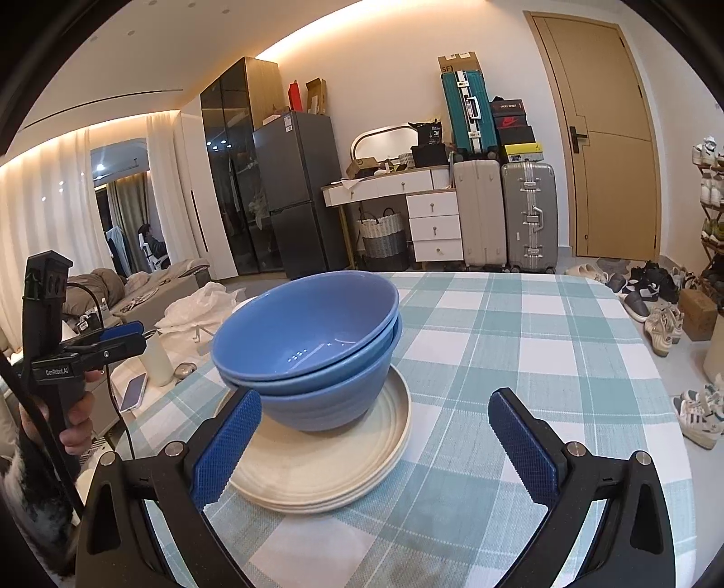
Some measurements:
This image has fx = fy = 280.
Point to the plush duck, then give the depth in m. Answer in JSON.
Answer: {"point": null, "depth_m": null}
Tell me the distance from the viewpoint to the surface at (324, 81). In m, please. Round it. Answer in JSON.
Answer: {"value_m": 2.1}
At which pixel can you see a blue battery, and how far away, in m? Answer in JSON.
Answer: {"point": null, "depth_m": null}
Camera distance of the checked tablecloth seen at (521, 344) in m? Round it. Answer in JSON.
Answer: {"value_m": 0.4}
